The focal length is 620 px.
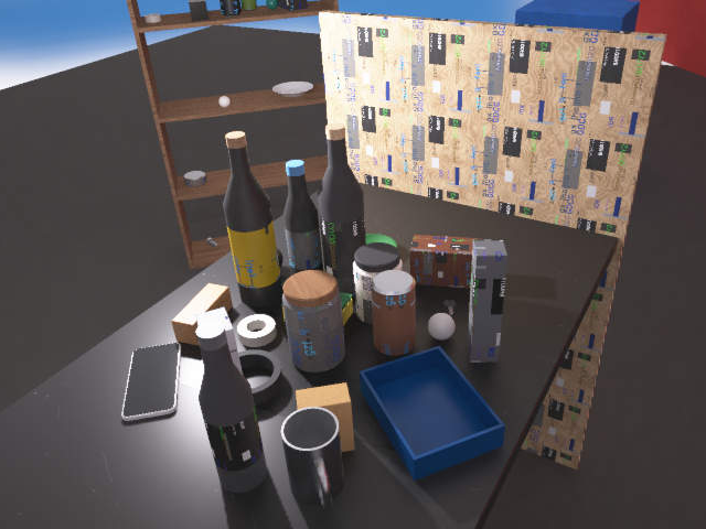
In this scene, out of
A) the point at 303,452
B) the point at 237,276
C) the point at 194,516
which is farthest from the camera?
the point at 237,276

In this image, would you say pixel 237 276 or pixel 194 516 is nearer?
pixel 194 516

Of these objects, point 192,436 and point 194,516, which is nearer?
point 194,516

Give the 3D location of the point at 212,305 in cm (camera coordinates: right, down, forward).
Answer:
(-23.2, 6.8, 103.3)

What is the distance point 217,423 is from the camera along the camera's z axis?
702 mm

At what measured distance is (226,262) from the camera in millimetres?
1222

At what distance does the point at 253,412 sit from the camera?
2.379 ft

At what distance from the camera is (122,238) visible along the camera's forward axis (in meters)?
2.760

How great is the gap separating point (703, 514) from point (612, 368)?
51.2cm

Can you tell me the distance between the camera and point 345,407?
0.766 meters

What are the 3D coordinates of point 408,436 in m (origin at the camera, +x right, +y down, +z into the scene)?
(0.073, 0.228, 0.819)

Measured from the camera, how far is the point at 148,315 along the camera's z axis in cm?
108.9

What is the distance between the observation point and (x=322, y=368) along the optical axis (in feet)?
3.047

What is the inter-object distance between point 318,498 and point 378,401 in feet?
0.498

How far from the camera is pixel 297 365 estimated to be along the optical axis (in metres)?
0.939

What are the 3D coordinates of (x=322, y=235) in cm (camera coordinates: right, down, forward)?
(-5.1, -4.9, 105.7)

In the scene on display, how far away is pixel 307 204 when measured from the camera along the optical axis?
1.057 metres

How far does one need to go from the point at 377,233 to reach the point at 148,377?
0.551 metres

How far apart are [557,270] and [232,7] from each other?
152.3cm

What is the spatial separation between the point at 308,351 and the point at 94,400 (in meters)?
0.321

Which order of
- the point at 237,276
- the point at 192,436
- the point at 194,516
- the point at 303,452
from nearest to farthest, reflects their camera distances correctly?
the point at 303,452 → the point at 194,516 → the point at 192,436 → the point at 237,276

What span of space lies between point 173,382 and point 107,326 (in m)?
1.425
